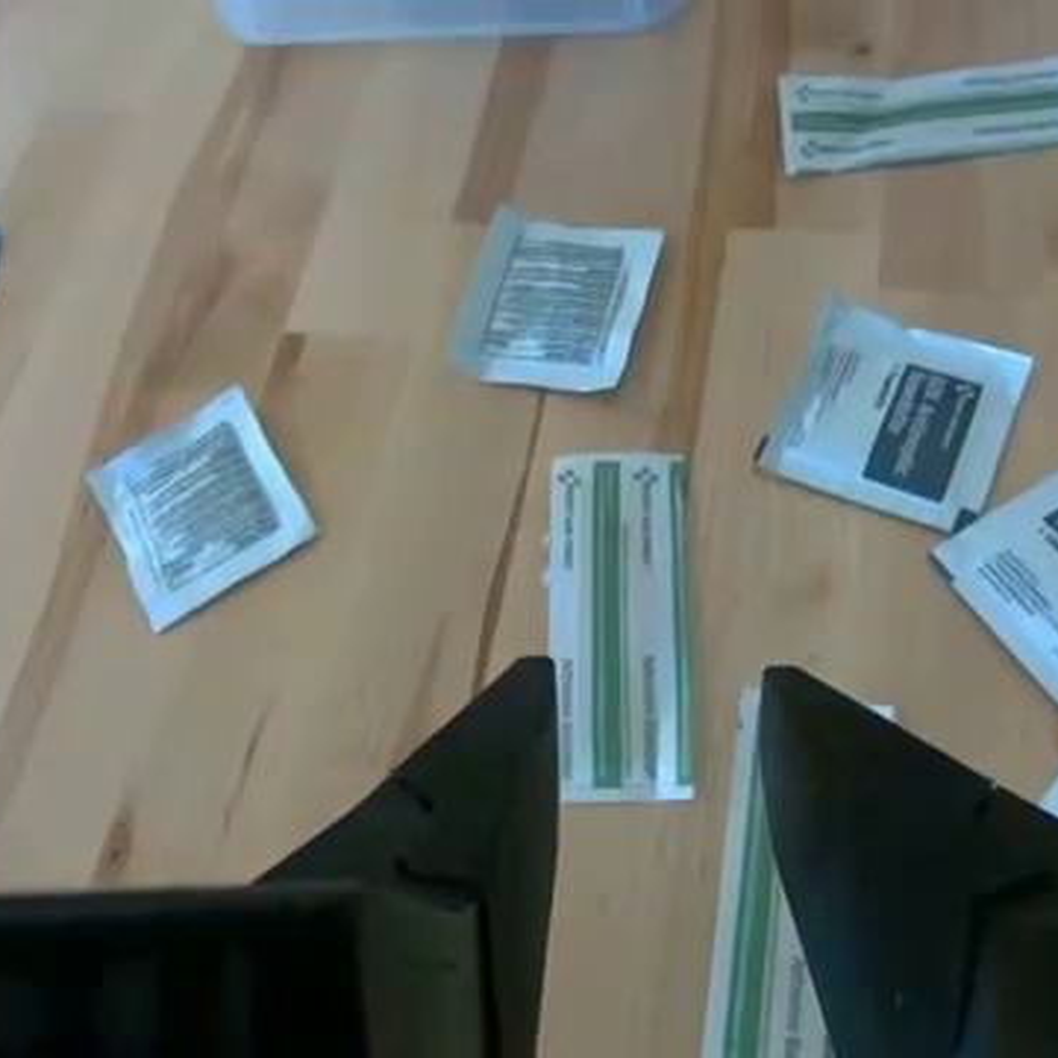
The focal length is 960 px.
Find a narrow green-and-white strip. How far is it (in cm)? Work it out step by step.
Pixel: (624, 621)
Edge pixels: (614, 453), (620, 800)
Span in pixels = sqrt((620 - 614)^2 + (800 - 453)^2) = 347 px
Actual span ≈ 8.9 cm
Distance = focal length * actual span / span in pixels = 960 * 8.9 / 347 = 24.6 cm
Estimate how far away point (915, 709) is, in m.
0.215
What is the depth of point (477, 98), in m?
0.318
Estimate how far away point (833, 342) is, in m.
0.255
